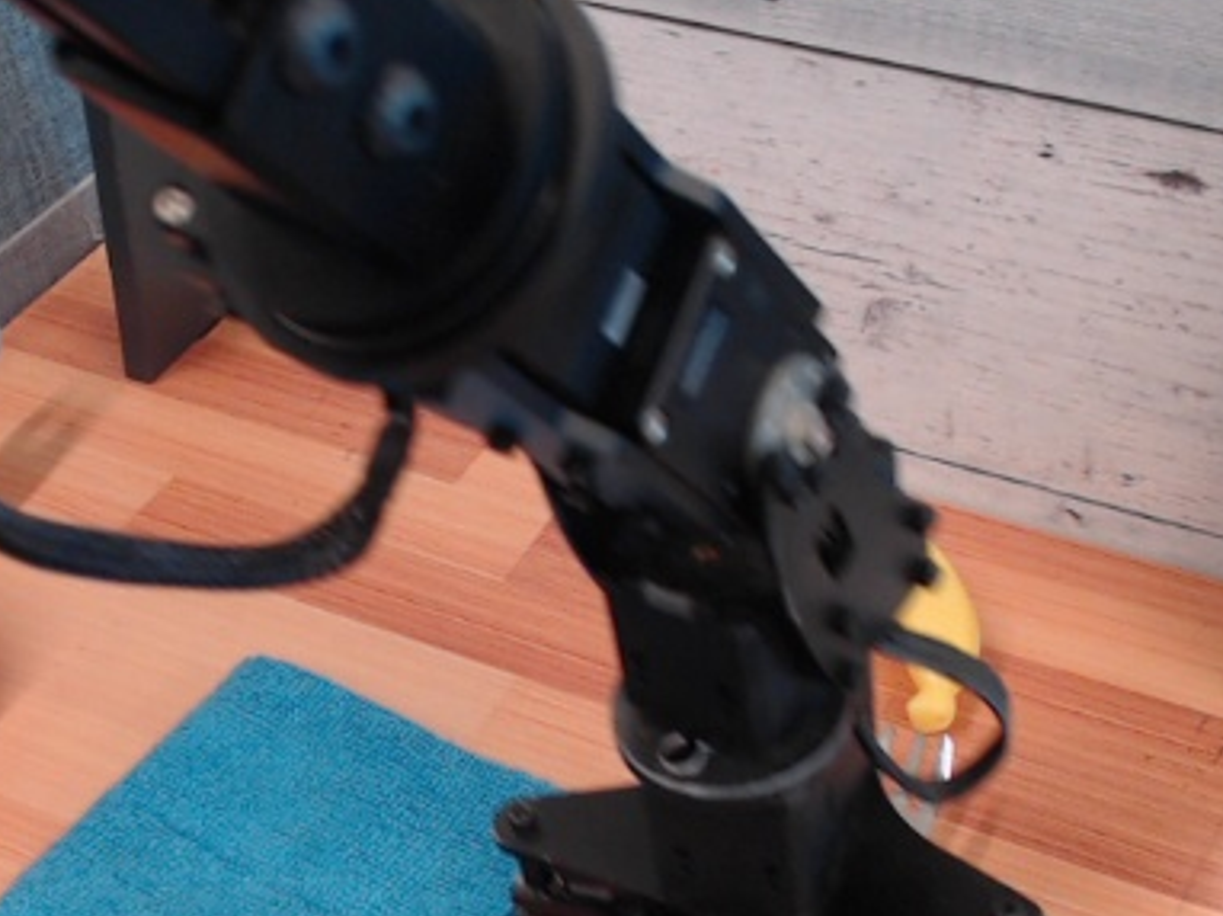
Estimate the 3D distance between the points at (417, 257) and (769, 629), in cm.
11.3
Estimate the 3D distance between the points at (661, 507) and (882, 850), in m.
0.085
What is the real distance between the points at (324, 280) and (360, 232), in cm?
1.3
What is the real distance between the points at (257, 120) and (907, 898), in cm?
21.2
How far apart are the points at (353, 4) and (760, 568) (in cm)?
13.5
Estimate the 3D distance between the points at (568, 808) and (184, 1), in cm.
22.4
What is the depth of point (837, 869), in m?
0.350
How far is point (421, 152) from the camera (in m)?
0.190
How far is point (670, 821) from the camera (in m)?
0.335
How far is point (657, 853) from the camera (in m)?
0.344
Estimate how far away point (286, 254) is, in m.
0.204
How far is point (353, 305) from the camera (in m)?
0.201
